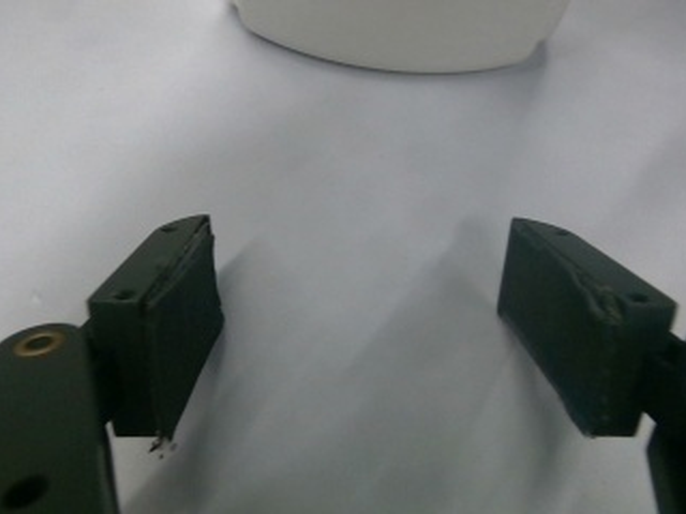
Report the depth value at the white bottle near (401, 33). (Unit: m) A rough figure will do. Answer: Approx. 0.15 m
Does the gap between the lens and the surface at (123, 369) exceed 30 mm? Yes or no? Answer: Yes
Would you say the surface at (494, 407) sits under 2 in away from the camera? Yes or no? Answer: No
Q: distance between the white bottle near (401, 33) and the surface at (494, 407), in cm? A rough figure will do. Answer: Approx. 11 cm
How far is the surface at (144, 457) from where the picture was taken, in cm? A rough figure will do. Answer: Approx. 9 cm
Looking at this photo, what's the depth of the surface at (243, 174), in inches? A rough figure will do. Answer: Approx. 5 in
